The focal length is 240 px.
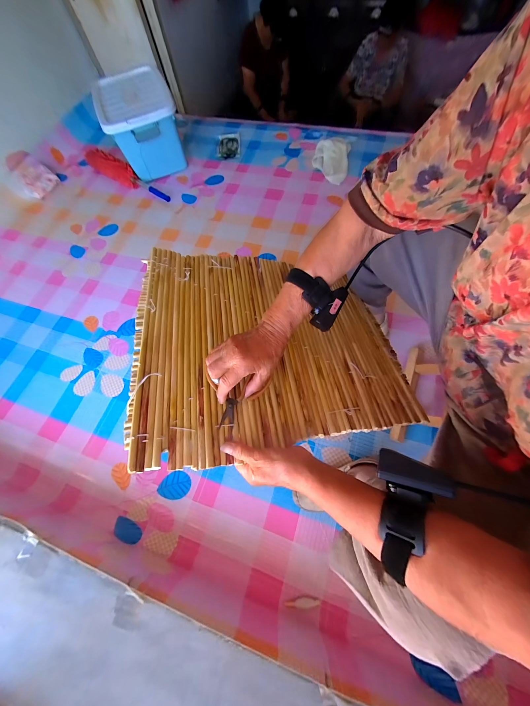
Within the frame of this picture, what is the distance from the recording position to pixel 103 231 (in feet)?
3.21

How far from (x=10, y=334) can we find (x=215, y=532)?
0.94 metres

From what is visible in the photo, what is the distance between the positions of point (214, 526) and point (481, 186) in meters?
0.78

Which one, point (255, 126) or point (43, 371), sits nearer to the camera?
point (43, 371)

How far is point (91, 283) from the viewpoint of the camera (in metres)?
0.89

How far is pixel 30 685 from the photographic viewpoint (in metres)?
0.39

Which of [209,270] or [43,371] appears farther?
[43,371]

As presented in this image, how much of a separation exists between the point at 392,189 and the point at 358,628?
0.81m

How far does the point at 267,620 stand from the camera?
50.4 centimetres

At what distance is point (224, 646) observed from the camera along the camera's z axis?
0.40 metres

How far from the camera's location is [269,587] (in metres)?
0.54

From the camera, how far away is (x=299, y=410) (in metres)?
0.37

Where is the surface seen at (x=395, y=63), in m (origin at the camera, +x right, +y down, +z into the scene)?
(0.687, -1.528, 1.256)

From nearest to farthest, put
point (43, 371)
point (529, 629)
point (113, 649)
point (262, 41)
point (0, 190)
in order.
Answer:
1. point (529, 629)
2. point (113, 649)
3. point (43, 371)
4. point (0, 190)
5. point (262, 41)

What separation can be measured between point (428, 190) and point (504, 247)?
0.09 m

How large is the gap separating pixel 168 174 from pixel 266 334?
114.5 cm

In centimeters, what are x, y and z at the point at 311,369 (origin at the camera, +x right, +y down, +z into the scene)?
(8.3, 2.9, 42.9)

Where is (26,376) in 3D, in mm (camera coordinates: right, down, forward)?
(-754, 75, 755)

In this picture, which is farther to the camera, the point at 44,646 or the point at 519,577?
the point at 44,646

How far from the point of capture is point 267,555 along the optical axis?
0.57 metres

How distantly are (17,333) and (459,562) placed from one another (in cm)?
122.2

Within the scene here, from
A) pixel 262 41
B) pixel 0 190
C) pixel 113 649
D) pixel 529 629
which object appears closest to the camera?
pixel 529 629

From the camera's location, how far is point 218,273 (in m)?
0.51
